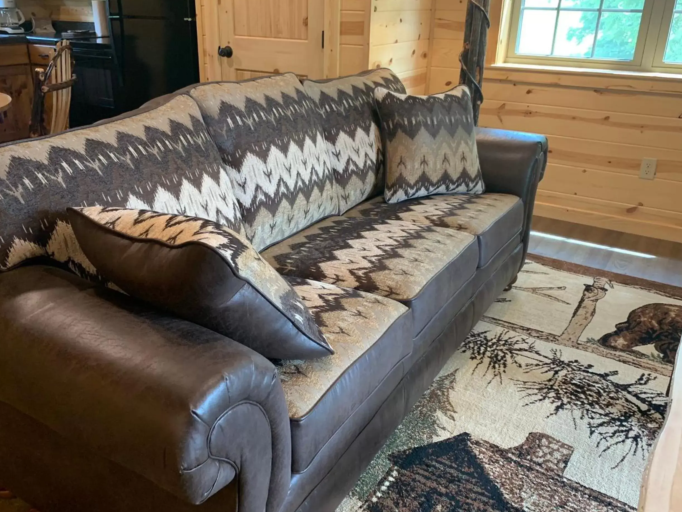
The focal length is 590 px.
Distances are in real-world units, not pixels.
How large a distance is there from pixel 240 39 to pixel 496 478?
2770 millimetres

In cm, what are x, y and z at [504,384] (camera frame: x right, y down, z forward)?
(58, 45, 209)

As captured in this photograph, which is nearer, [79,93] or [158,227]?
[158,227]

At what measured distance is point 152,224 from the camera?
111 cm

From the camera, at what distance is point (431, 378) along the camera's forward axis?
6.14 feet

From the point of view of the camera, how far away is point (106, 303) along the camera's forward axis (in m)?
1.11

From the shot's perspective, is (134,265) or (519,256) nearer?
(134,265)

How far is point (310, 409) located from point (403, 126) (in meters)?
1.54

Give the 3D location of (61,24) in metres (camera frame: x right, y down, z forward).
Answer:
(-2.46, -2.03, 5.03)

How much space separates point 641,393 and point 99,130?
6.32ft

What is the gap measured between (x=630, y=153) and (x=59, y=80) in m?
3.11

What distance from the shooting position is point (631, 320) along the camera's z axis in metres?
2.55

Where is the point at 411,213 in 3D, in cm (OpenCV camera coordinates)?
(27, -17, 229)

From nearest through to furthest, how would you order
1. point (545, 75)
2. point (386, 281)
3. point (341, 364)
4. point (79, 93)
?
point (341, 364) < point (386, 281) < point (545, 75) < point (79, 93)

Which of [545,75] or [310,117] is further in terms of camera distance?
[545,75]

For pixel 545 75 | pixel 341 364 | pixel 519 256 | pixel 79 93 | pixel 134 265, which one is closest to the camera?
pixel 134 265

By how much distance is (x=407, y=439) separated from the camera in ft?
5.91

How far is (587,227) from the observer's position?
11.8ft

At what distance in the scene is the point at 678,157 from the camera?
3.27m

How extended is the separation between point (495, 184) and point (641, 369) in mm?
934

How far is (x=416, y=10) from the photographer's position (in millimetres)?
3524

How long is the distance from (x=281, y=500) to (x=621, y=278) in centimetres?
237

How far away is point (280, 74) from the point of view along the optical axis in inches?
99.2
